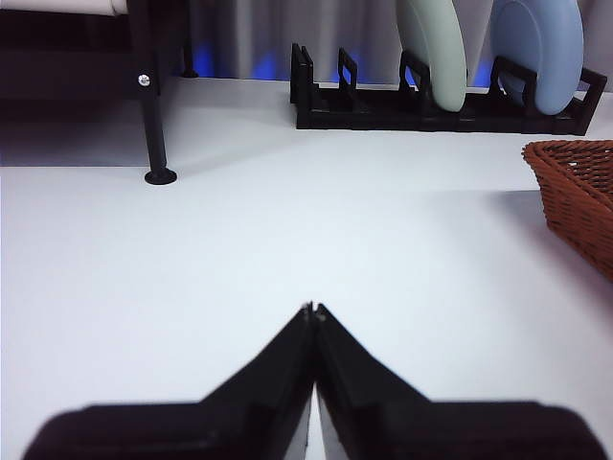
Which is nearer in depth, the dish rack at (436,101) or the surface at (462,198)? The surface at (462,198)
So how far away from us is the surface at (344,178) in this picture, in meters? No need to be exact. 0.44 m
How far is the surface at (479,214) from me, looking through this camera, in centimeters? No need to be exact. 40 cm
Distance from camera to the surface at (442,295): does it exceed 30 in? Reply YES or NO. NO
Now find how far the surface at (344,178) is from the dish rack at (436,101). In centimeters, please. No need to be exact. 20 cm
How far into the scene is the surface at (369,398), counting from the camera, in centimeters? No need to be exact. 8 cm
